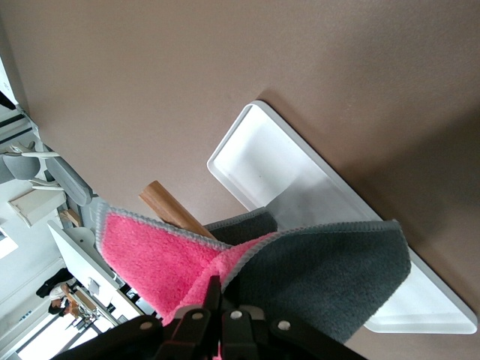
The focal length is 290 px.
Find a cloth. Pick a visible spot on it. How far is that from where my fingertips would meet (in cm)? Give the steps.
Where the fingertips would meet: at (224, 293), depth ≈ 16.4 cm
Cloth: at (328, 275), depth ≈ 16.3 cm
Forward = object depth - fingertip depth = 16.3 - 16.4 = -0.1 cm
Right of the fingertips ≈ 5.9 cm
Down from the fingertips ≈ -1.0 cm
Distance = sqrt(forward^2 + right^2 + down^2) = sqrt((-0.1)^2 + 5.9^2 + (-1.0)^2) = 6.0 cm
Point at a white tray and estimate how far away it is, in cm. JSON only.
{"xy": [262, 161], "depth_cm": 23.9}
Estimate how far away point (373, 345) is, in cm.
31.2
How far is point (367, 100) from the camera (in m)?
0.164
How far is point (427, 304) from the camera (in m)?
0.224
